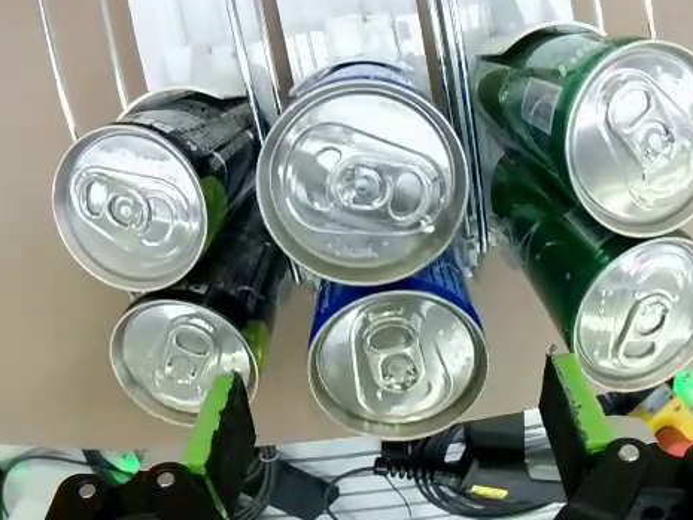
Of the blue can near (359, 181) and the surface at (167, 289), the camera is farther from the surface at (167, 289).
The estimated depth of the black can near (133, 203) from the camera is 0.149 m.
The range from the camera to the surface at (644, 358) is 0.147 m.
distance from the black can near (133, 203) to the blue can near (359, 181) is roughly 0.069 m
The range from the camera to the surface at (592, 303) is 0.140 m.
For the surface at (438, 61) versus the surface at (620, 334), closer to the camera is the surface at (620, 334).
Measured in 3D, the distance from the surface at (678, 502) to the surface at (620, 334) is 0.062 m.
